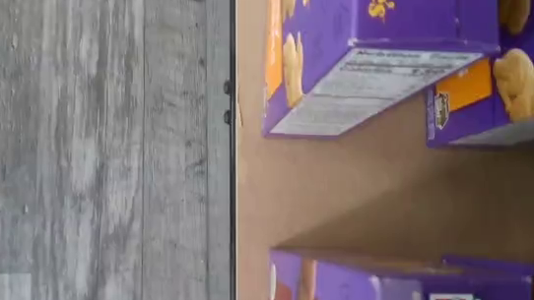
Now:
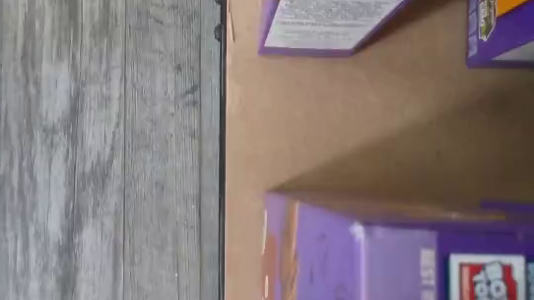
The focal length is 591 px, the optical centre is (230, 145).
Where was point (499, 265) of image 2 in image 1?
[458, 299]
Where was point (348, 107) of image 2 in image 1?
[335, 179]
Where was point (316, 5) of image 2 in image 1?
[318, 112]
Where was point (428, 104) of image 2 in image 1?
[397, 177]
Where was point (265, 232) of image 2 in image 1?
[275, 283]
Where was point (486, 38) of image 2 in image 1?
[441, 127]
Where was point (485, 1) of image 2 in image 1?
[440, 98]
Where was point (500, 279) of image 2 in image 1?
out of view
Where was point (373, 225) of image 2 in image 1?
[384, 277]
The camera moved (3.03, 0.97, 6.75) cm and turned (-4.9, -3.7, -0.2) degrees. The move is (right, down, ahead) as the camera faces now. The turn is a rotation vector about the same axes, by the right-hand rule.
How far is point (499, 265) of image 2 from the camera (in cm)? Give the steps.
Same point in image 1: (458, 299)
Lens distortion: small
With the camera's turn undone = (458, 299) rotated by (4.9, 3.7, 0.2) degrees = (498, 250)
Parallax in y = 250 - 265 = -15 px
Pixels from centre = 250 - 145 = 105 px
Depth = (focal length * move down - pixels from centre * move ahead) / parallax = (591 * 0.97 - 105 * 6.75) / (-15) = (573.27 - 708.75) / (-15) = -135.48 / (-15) = 9.0 cm
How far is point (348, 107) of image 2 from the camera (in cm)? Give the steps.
Same point in image 1: (335, 179)
Lens distortion: small
With the camera's turn undone = (335, 179) rotated by (4.9, 3.7, 0.2) degrees = (375, 129)
Parallax in x = 375 - 348 = 27 px
Pixels from centre = 375 - 230 = 145 px
Depth = (focal length * move right - pixels from centre * move ahead) / parallax = (591 * 3.03 - 145 * 6.75) / 27 = (1790.73 - 978.75) / 27 = 811.98 / 27 = 30.1 cm
